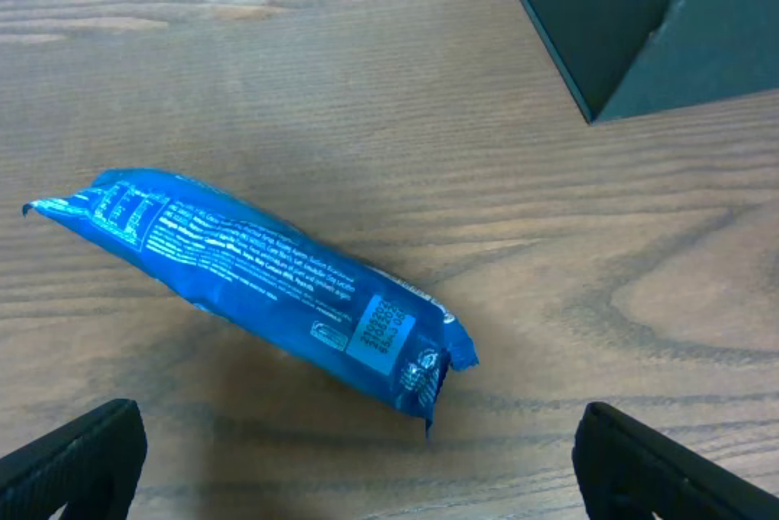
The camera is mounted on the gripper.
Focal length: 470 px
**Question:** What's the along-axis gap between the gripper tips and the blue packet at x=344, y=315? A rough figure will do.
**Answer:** 3 inches

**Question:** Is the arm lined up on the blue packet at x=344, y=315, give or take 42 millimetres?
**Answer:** Yep

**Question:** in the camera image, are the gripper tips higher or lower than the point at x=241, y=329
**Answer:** Lower

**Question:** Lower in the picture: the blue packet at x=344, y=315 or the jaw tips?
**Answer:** The jaw tips

